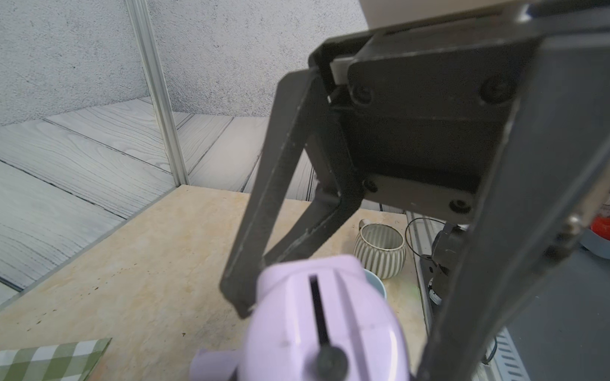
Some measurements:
is the spot at pixel <109, 252> further away than 23 cm from cam
Answer yes or no.
yes
Could you figure out which of the spot at pixel <172, 364> and the spot at pixel <236, 27> is farther away?
spot at pixel <236, 27>
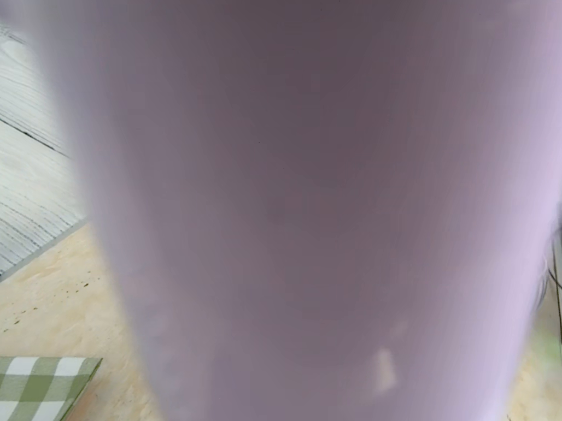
is the spot at pixel <17, 142> further away than 40 cm from cam
Answer yes or no.
yes
Could you figure out which of the spot at pixel <101, 290> and the spot at pixel <549, 343> is farther away?
spot at pixel <101, 290>
